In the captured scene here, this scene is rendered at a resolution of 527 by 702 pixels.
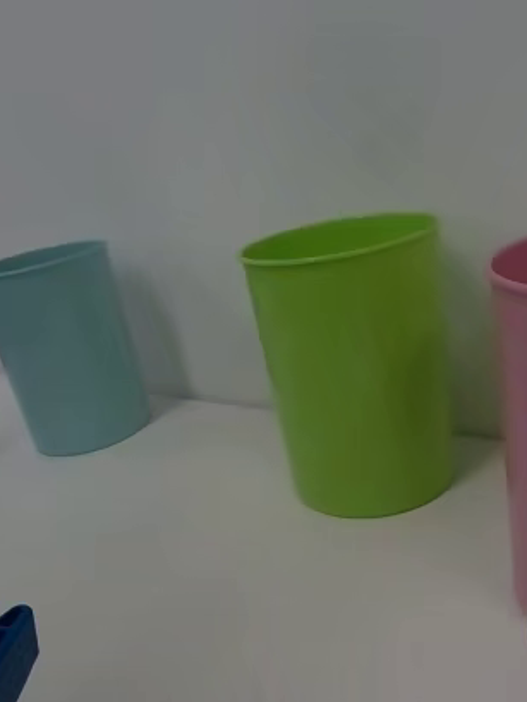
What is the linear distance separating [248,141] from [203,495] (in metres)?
0.330

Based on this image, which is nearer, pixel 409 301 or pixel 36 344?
pixel 409 301

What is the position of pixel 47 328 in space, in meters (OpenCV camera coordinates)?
(-0.222, -0.022, 0.707)

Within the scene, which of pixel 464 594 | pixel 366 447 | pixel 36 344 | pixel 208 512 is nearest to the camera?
pixel 464 594

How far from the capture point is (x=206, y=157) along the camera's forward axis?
2.236 feet

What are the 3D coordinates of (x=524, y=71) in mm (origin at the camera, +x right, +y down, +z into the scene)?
(177, -188, 472)

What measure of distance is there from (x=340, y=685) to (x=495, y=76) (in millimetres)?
420

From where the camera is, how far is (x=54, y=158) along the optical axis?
815mm

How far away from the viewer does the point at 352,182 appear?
0.595 metres

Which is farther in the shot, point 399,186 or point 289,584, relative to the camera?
point 399,186

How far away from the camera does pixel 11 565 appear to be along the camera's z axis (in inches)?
22.60

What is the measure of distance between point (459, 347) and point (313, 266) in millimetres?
212

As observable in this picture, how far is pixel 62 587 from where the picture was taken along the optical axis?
52.8cm

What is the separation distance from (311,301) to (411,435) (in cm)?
13.4

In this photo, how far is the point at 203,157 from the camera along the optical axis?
68.4cm

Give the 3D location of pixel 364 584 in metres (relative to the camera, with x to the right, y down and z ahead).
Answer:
(0.071, 0.164, 0.459)

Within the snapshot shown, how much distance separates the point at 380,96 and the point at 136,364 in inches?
16.13

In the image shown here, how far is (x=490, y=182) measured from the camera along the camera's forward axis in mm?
520

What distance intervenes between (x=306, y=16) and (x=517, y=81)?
178 millimetres

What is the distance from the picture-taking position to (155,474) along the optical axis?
0.686 m

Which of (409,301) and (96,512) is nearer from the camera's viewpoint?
(409,301)

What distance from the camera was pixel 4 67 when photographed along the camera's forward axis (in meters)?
0.796

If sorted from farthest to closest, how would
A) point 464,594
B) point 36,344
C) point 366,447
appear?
point 36,344
point 366,447
point 464,594
